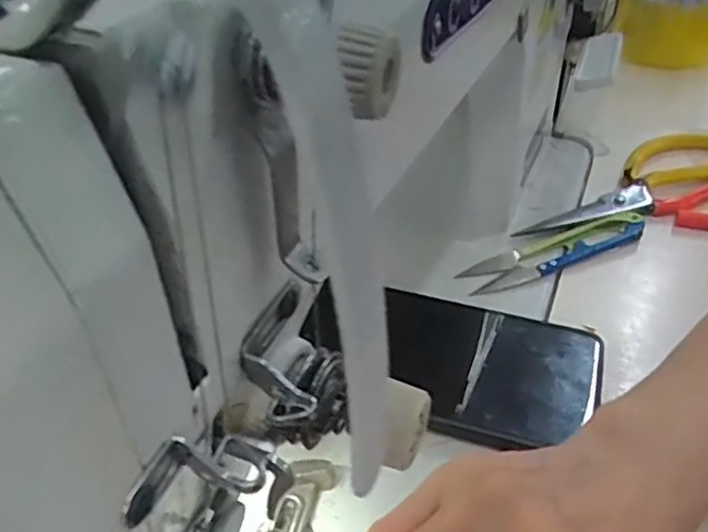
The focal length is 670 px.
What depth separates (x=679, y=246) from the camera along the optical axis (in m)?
0.405

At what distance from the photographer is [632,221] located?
412 millimetres

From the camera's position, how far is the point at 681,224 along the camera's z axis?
418mm

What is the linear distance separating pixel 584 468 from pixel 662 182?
27.3cm

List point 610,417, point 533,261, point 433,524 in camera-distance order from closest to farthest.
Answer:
point 433,524
point 610,417
point 533,261

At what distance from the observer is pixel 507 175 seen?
40.4 centimetres

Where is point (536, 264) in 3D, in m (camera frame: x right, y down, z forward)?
(0.106, -0.001, 0.387)

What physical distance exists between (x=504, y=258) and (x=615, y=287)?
0.207ft

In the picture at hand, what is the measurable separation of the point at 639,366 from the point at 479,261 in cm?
10.6

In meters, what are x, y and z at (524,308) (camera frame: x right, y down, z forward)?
(0.091, 0.022, 0.354)

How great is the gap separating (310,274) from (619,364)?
245mm

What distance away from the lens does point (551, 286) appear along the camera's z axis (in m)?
0.374

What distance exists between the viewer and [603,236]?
0.400m

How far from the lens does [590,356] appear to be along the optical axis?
32.7 cm

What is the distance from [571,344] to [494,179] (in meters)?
0.117

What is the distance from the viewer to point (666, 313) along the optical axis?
0.361 m

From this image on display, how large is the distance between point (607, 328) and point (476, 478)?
159 millimetres

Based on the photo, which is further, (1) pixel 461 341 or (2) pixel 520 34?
(1) pixel 461 341

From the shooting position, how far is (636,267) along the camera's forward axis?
0.387 meters

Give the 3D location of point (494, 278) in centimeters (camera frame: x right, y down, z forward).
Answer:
(8.1, 0.7, 38.4)

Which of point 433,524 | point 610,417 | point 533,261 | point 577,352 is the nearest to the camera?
point 433,524

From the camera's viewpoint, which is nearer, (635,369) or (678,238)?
(635,369)

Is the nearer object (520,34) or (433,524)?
(433,524)
